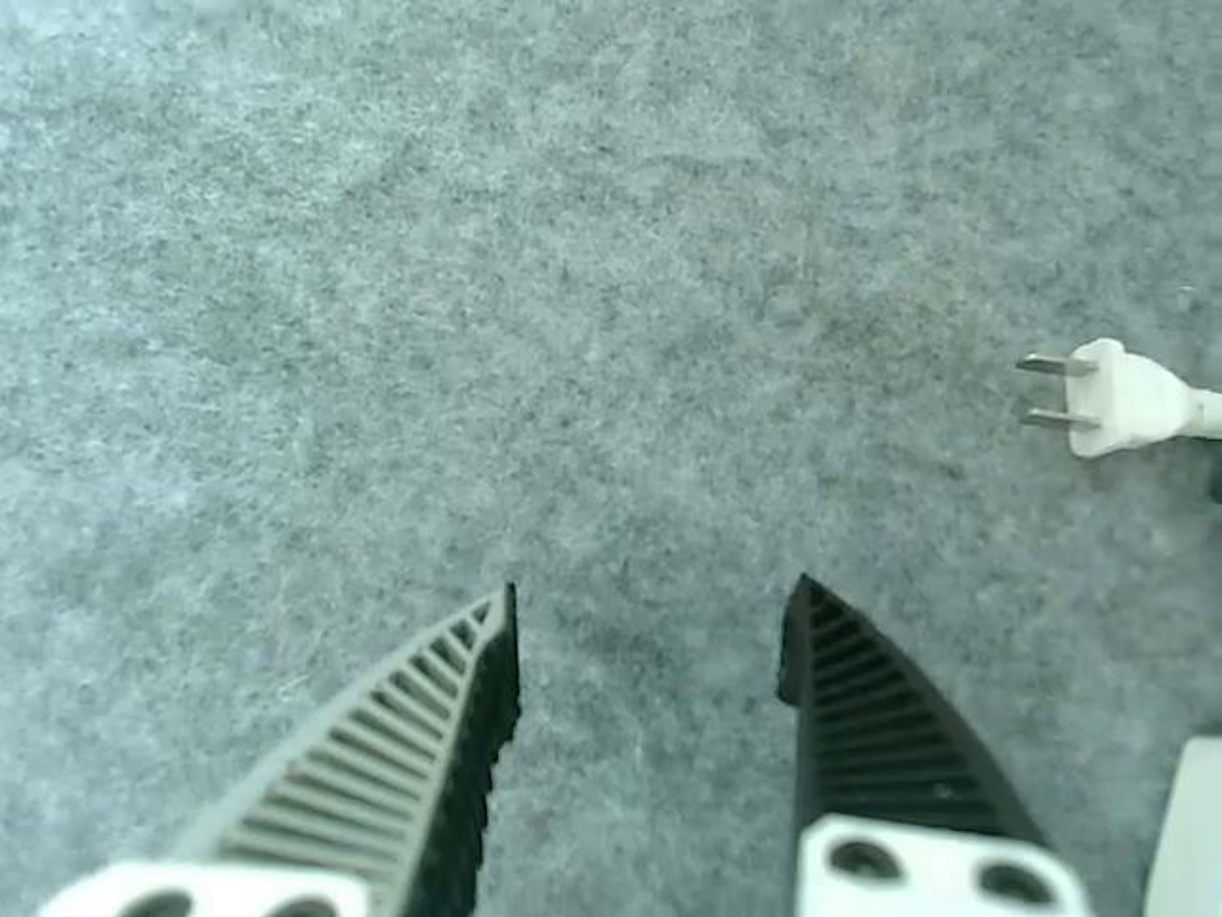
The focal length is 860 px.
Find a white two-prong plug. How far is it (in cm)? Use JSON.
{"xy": [1127, 402], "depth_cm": 18.0}
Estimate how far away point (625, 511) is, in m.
0.174
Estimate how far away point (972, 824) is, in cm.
8.0
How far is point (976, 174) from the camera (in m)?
0.200
